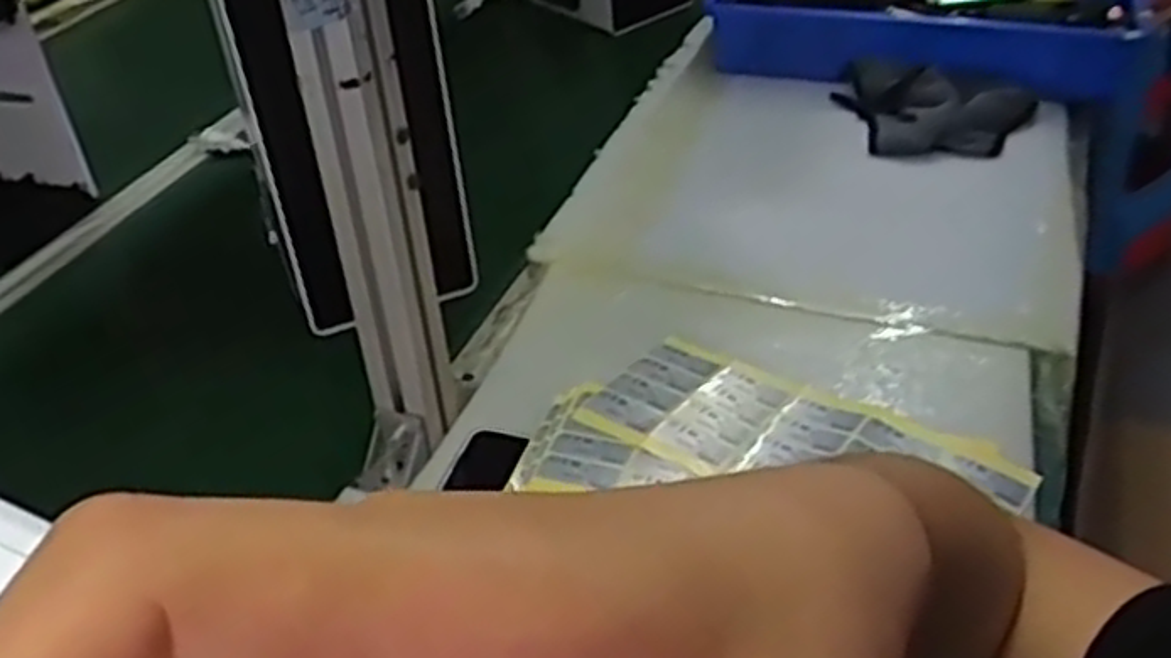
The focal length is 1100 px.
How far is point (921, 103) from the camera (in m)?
1.02
